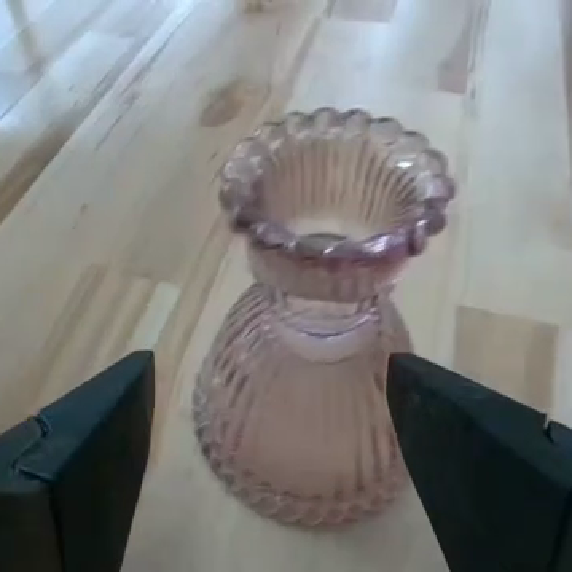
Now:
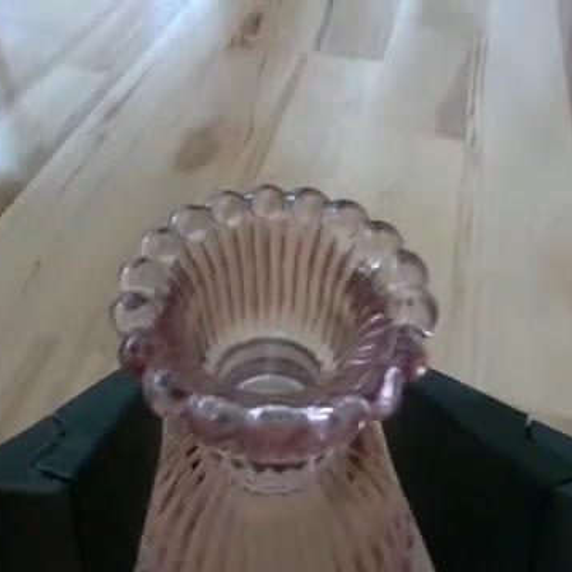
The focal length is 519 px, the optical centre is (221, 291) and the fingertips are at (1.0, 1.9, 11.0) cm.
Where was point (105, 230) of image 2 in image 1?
[141, 178]
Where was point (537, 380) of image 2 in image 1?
[516, 291]
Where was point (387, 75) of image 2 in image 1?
[395, 36]
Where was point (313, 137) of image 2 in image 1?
[327, 94]
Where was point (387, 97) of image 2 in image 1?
[395, 56]
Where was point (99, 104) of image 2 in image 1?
[128, 66]
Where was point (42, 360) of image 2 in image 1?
[95, 284]
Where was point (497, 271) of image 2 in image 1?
[489, 206]
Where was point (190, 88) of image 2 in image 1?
[211, 51]
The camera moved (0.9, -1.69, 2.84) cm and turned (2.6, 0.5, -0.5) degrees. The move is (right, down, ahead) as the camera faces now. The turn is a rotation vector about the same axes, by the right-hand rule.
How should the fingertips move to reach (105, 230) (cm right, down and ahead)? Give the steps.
Match in image 1: (141, 178)
Lens distortion: small
With the camera's turn undone = (141, 178) rotated by (-2.6, -0.5, 0.5) degrees = (138, 202)
Disparity in x = 138 − 105 = 33 px
Pixels from centre = 138 − 221 = -83 px
Depth = (focal length × move right − pixels from centre × move ahead) ÷ disparity = (519 × 0.9 − (-83) × 2.84) ÷ 33 = (467.1 − (-235.72)) ÷ 33 = 702.82 ÷ 33 = 21.3 cm
Right of the camera = (x − centre x) × depth ÷ focal length = (105 − 221) × 21.3 ÷ 519 = -4.8 cm
Down from the camera = (y − centre y) × depth ÷ focal length = (230 − 291) × 21.3 ÷ 519 = -2.5 cm
From the fingertips = (right, down, depth) − fingertips = (-4.8, -2.5, 21.3) − (1.0, 1.9, 11.0) = (-5.8, -4.4, 10.3) cm
Between the fingers? no
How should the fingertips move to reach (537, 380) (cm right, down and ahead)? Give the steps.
Match in image 1: (516, 291)
Lens distortion: small
With the camera's turn undone = (516, 291) rotated by (-2.6, -0.5, 0.5) degrees = (510, 317)
Disparity in y = 317 − 380 = -63 px
Pixels from centre = 317 − 291 = 26 px
Depth = (focal length × move down − pixels from centre × move ahead) ÷ disparity = (519 × (-1.69) − 26 × 2.84) ÷ (-63) = (-877.11 − 73.84) ÷ (-63) = -950.95 ÷ (-63) = 15.1 cm
Right of the camera = (x − centre x) × depth ÷ focal length = (537 − 221) × 15.1 ÷ 519 = 9.2 cm
Down from the camera = (y − centre y) × depth ÷ focal length = (380 − 291) × 15.1 ÷ 519 = 2.6 cm
From the fingertips = (right, down, depth) − fingertips = (9.2, 2.6, 15.1) − (1.0, 1.9, 11.0) = (8.2, 0.7, 4.1) cm
Between the fingers? no
